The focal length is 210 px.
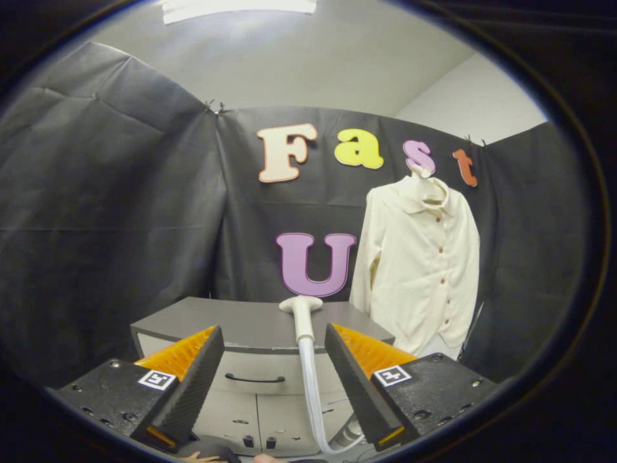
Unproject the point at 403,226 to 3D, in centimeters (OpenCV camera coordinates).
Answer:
(25.8, -1.9, 52.7)

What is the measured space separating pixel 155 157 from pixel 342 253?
2.524ft

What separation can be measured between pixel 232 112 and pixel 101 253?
94.6 cm

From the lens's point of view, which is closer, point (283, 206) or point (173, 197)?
point (173, 197)

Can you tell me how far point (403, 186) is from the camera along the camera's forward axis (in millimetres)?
559

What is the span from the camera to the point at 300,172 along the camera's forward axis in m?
0.85

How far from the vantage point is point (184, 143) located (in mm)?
632

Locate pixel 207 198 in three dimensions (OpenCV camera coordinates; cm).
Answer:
(-36.3, -14.3, 69.9)

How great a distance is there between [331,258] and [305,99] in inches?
85.02

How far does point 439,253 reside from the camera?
524mm

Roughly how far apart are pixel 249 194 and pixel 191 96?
607 millimetres

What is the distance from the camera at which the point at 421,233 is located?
528 mm

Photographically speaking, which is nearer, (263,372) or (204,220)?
(263,372)

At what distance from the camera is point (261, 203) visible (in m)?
0.83

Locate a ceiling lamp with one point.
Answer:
(238, 6)

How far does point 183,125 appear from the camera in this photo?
2.018 feet

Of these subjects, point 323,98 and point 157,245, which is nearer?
point 157,245

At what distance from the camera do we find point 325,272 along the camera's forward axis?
81.2cm
